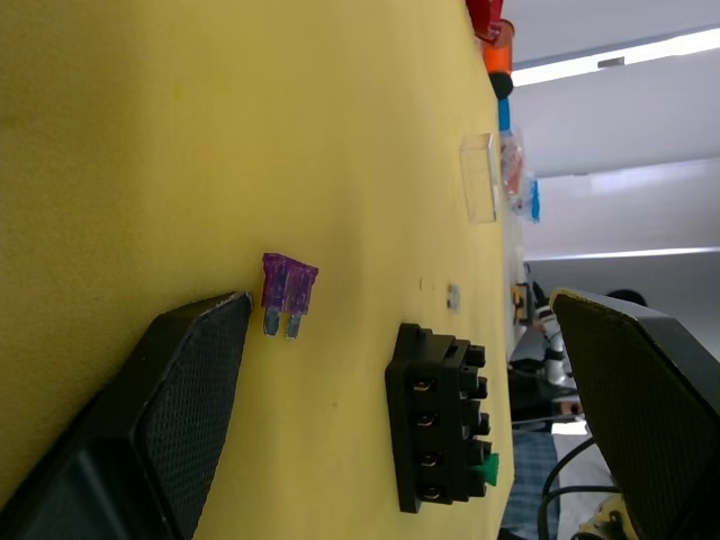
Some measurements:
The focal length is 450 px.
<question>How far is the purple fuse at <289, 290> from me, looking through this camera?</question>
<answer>around 10.4 centimeters</answer>
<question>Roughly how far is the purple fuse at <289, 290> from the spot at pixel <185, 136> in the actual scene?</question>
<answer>around 4.0 centimeters</answer>
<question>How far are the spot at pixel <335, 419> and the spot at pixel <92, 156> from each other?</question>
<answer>around 10.1 centimeters</answer>
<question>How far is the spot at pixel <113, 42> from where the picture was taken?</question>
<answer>around 7.7 centimeters</answer>
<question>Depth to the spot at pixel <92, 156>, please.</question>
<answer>around 7.3 centimeters</answer>
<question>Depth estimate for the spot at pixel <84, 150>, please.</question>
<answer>around 7.1 centimeters</answer>
